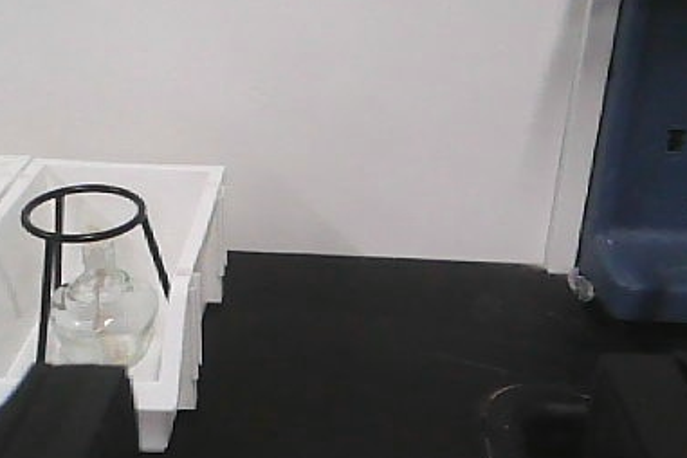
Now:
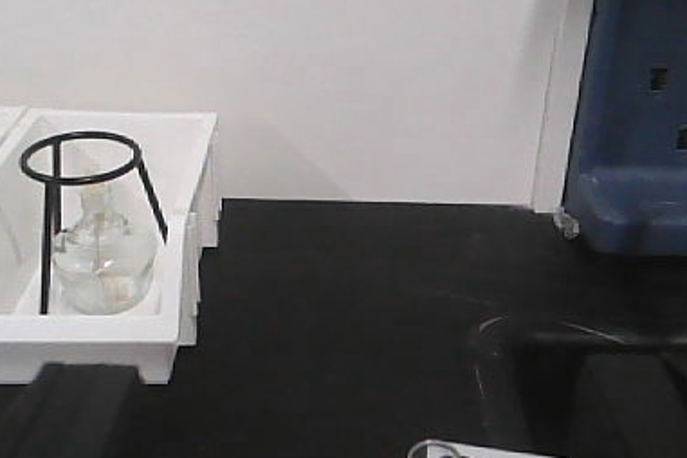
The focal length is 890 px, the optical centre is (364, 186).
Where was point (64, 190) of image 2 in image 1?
[65, 247]
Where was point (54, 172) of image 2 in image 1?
[56, 228]
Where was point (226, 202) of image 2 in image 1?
[231, 255]
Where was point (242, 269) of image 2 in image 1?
[246, 328]
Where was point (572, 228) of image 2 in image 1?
[587, 291]
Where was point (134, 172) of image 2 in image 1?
[138, 228]
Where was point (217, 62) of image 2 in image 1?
[226, 113]
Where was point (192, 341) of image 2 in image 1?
[191, 406]
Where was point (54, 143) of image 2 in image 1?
[58, 197]
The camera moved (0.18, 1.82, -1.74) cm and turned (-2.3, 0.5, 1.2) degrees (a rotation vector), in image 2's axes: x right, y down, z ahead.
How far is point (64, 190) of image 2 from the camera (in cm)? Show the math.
In image 1: (65, 247)
Lens distortion: small
Corrected for the turn = (65, 247) rotated by (2.3, -0.5, -1.2) degrees = (58, 218)
Shift in y = 218 - 190 = 28 px
Pixels from centre = 218 - 186 = 32 px
Depth = (focal length · move down - pixels from centre · move ahead) / shift = (890 · 1.82 - 32 · (-1.74)) / 28 = (1619.8 - (-55.68)) / 28 = 1675.48 / 28 = 59.8 cm
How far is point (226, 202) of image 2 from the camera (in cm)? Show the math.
In image 1: (231, 255)
Lens distortion: small
Corrected for the turn = (231, 255) rotated by (2.3, -0.5, -1.2) degrees = (224, 222)
Shift in y = 222 - 202 = 20 px
Pixels from centre = 222 - 186 = 36 px
Depth = (focal length · move down - pixels from centre · move ahead) / shift = (890 · 1.82 - 36 · (-1.74)) / 20 = (1619.8 - (-62.64)) / 20 = 1682.44 / 20 = 84.1 cm
